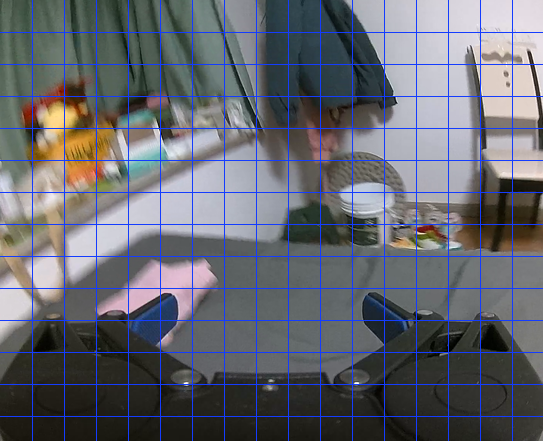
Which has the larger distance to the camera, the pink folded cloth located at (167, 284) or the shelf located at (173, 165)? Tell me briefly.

The shelf.

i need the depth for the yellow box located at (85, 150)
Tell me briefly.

Looks like 87.5cm.

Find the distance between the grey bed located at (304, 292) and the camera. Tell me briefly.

Looks like 38.9cm.

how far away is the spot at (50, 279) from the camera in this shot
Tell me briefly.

Depth: 52.4cm.

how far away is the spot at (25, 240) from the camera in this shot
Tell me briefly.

Somewhere near 47.5cm.

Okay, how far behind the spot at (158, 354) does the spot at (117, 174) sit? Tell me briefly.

Looks like 76.1cm.

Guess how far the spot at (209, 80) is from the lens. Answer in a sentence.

That's 111.4cm.

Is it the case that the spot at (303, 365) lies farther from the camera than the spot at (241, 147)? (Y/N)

N.

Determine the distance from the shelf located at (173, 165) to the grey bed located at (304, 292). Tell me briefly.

65.4cm

